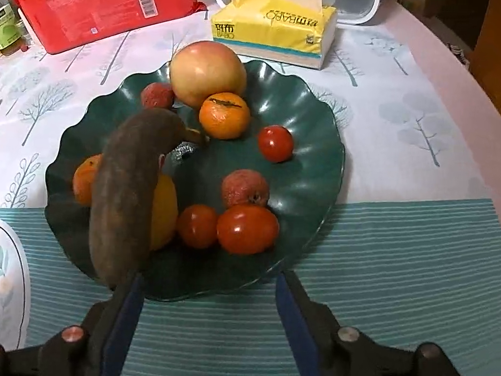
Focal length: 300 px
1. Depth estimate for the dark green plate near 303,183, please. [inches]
8.1 inches
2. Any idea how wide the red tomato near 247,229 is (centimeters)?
3.6 centimeters
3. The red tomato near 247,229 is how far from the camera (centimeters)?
16.7 centimeters
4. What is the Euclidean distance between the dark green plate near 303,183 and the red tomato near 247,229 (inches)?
2.6 inches
